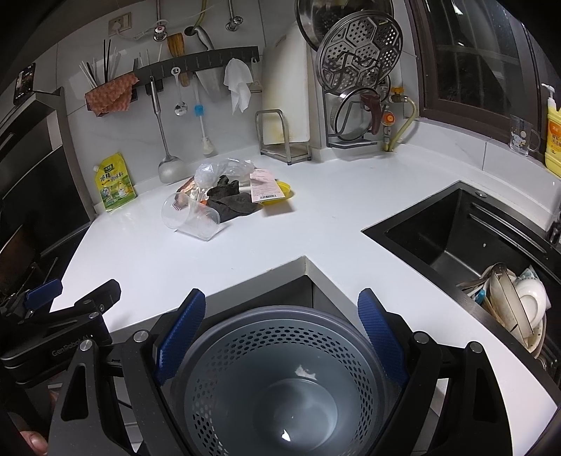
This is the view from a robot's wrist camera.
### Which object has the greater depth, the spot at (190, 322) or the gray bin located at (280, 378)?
The gray bin located at (280, 378)

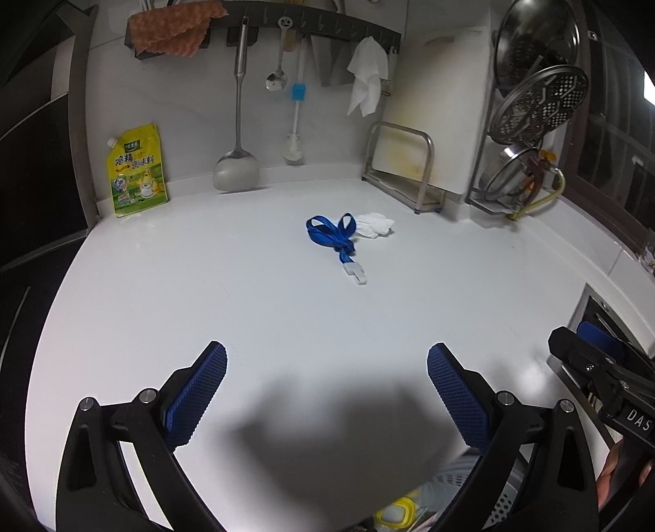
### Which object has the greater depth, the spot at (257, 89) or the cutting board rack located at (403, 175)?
The cutting board rack located at (403, 175)

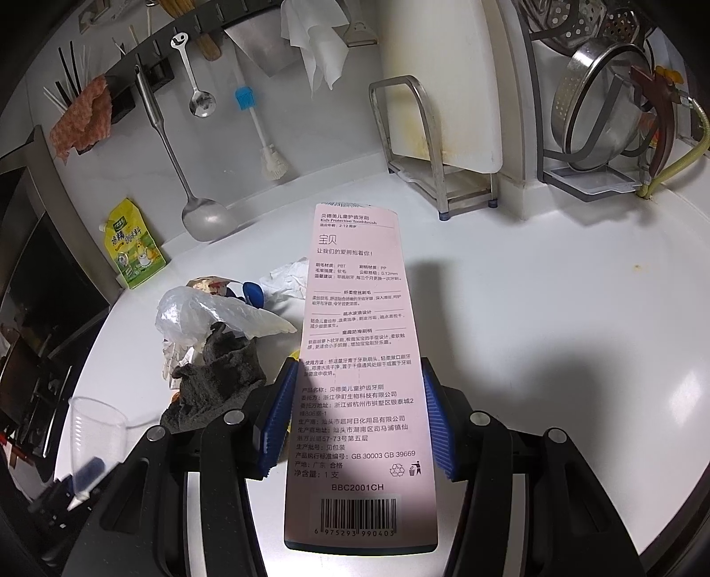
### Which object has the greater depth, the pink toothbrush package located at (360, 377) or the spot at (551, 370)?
The spot at (551, 370)

